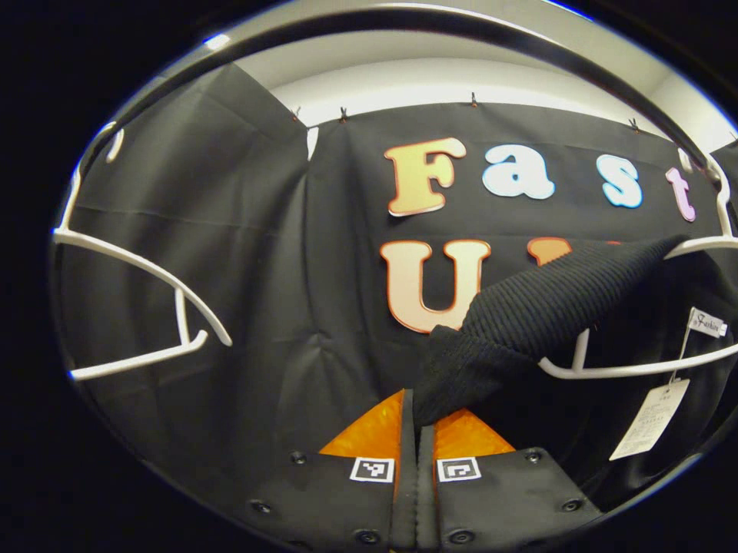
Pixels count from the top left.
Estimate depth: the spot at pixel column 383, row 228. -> Roughly 85.7 centimeters.
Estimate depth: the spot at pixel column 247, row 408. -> Roughly 60.8 centimeters.
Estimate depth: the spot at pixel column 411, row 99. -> Roughly 86.1 centimeters.
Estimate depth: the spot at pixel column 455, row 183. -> Roughly 75.8 centimeters.
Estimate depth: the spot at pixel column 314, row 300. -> Roughly 92.4 centimeters.
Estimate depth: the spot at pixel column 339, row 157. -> Roughly 95.7 centimeters.
